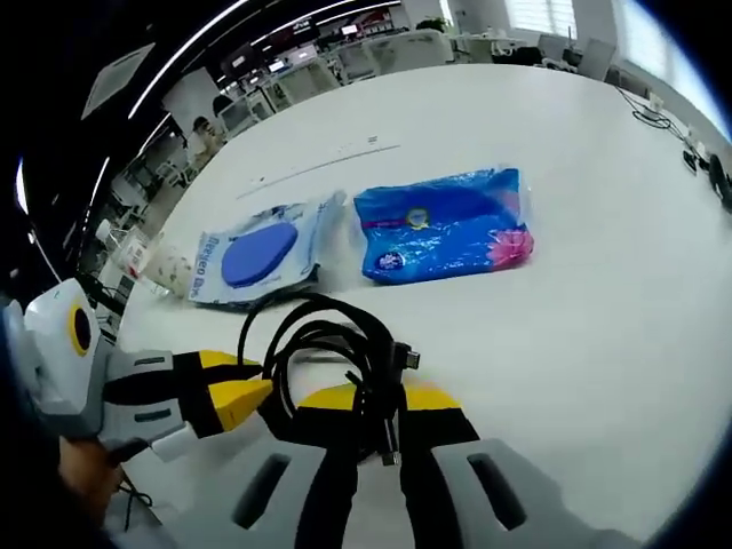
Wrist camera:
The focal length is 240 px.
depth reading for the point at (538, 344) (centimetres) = 12.4
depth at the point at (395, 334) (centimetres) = 15.9
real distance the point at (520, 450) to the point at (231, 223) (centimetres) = 42.2
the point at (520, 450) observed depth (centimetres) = 9.5
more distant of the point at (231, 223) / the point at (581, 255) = point at (231, 223)
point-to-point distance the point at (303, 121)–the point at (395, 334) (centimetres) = 58.0
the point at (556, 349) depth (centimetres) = 11.8
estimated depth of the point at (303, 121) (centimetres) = 49.3
